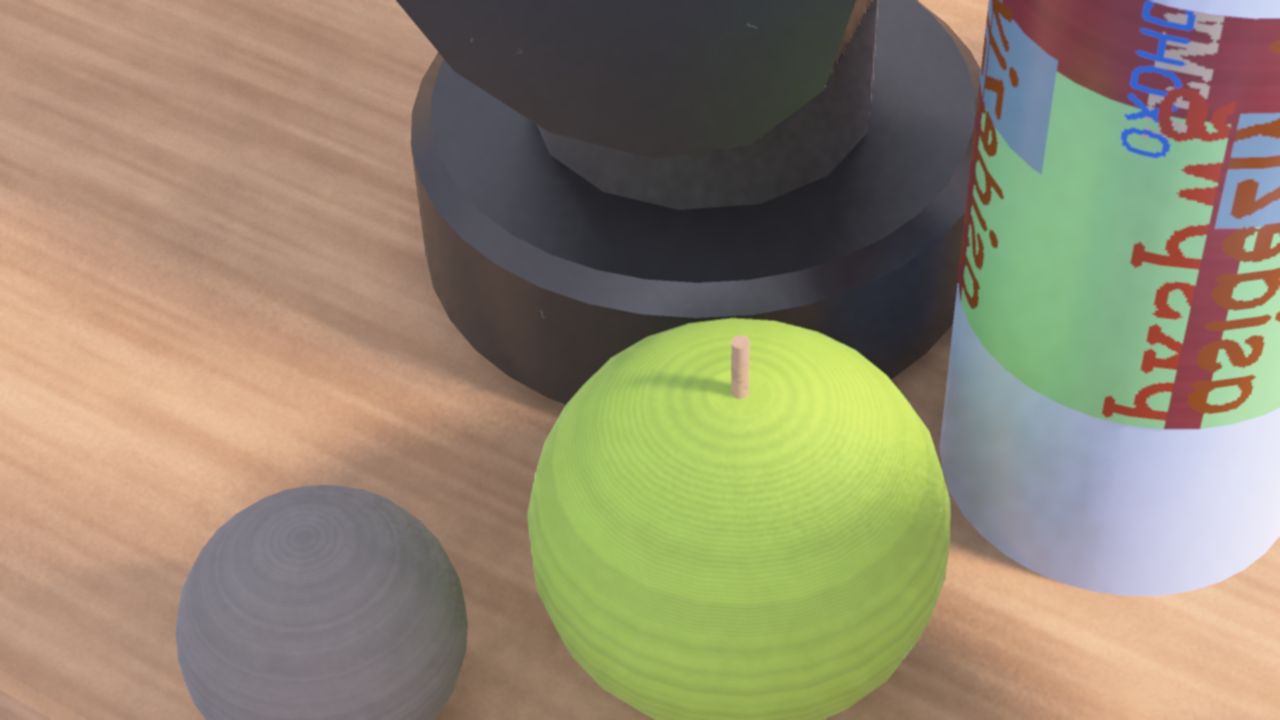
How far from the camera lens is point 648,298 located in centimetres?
34.9

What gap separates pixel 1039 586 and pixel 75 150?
21.1cm

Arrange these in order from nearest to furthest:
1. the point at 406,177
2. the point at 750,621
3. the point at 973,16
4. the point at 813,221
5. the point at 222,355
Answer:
the point at 750,621 < the point at 813,221 < the point at 222,355 < the point at 406,177 < the point at 973,16

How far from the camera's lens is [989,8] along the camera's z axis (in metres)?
0.300

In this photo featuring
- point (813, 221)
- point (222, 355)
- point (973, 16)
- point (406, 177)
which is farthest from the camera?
point (973, 16)

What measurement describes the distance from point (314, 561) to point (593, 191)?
94mm

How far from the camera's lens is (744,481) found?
11.48 inches

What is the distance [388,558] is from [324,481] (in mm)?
66

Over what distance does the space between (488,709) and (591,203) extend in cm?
8.7

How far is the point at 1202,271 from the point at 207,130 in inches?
8.61

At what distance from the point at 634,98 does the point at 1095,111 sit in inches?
3.03

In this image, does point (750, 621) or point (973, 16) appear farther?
point (973, 16)

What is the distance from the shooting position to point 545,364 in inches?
14.48

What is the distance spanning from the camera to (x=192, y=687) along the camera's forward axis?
0.308 meters

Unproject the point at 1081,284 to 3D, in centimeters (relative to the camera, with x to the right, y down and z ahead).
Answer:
(6.2, -1.1, 30.3)

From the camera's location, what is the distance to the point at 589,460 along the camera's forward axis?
11.87 inches

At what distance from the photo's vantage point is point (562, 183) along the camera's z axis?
1.202 feet

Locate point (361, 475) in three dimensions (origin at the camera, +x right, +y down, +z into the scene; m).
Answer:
(-0.048, 0.020, 0.368)

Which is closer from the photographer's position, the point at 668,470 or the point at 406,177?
the point at 668,470

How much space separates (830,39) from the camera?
0.306 metres

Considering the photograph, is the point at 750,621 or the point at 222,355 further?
the point at 222,355

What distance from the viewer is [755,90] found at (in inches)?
12.54

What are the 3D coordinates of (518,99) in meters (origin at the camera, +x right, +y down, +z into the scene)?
(-0.019, -0.041, 0.339)
